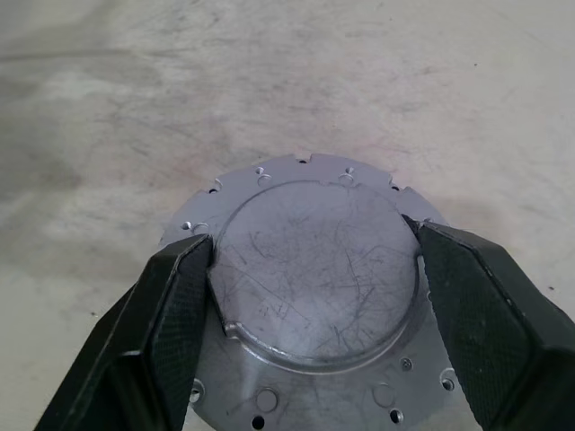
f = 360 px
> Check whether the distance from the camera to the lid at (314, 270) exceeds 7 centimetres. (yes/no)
Yes
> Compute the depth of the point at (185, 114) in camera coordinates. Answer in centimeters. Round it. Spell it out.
Nineteen centimetres
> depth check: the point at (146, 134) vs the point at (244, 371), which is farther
The point at (146, 134)
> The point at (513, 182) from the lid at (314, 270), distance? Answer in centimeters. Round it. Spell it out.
Eleven centimetres
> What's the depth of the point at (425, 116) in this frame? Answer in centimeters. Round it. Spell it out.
Eighteen centimetres
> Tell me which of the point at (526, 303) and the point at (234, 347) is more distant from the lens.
The point at (234, 347)
